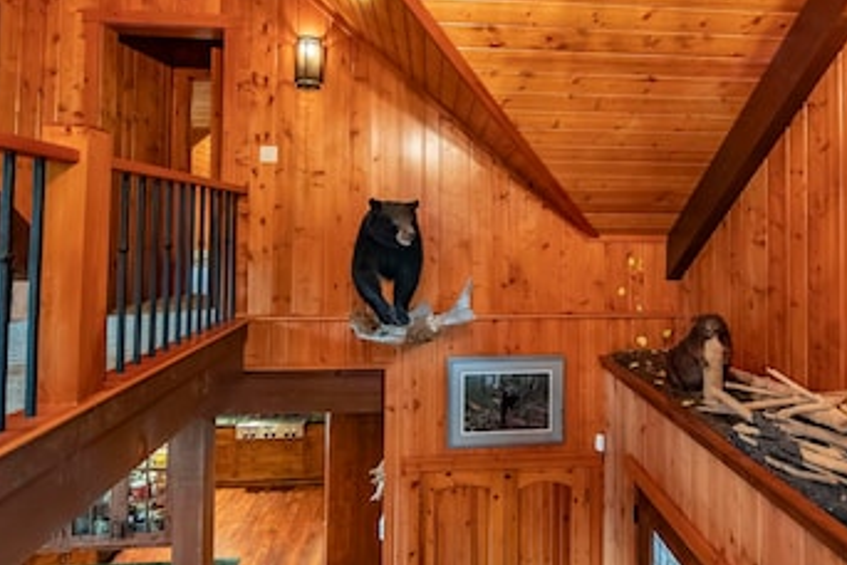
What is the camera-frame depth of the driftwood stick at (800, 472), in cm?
158.3
